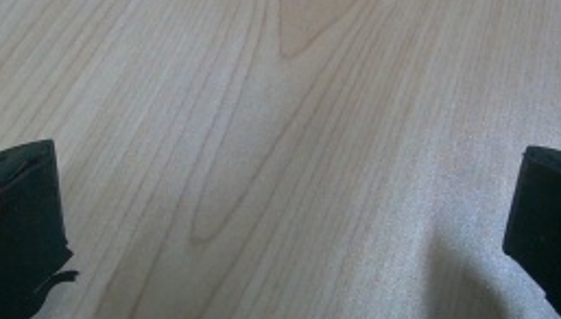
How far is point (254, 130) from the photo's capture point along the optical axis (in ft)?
0.403

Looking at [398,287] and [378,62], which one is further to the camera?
[378,62]

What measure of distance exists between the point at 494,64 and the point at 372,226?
0.060 meters

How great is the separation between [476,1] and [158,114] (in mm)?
100

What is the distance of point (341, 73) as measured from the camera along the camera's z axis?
132mm

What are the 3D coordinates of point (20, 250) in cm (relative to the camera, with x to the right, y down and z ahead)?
(-4.1, 1.4, 7.2)

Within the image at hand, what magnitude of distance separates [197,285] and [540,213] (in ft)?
0.223

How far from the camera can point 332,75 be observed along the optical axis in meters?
0.131

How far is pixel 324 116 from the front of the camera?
0.410 ft

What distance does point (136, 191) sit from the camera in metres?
0.114

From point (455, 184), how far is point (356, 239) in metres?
0.028

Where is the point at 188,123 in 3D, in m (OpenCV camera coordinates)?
(-0.025, -0.010, 0.124)

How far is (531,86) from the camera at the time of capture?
0.130 meters

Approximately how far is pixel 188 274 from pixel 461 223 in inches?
2.47

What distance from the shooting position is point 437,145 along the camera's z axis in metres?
0.121

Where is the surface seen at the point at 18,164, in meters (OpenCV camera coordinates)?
(-0.042, 0.001, 0.073)

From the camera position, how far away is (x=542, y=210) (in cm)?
8.4

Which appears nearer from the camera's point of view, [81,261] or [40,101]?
[81,261]

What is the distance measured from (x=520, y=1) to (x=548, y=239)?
90 mm

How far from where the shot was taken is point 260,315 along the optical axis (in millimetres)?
101
